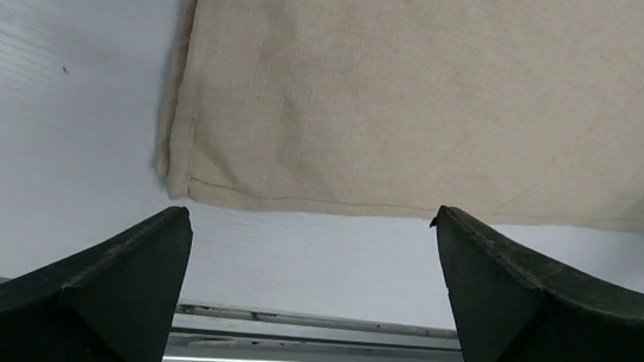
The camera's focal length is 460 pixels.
Prompt: What's the left-right separation from the fingertips to the cloth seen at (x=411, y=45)?
A) 4.9 cm to the left B) 4.9 cm to the right
Response: B

Prompt: I need the approach-axis distance from the fingertips to the cloth.
A) 12.1 cm B) 19.3 cm
Response: A

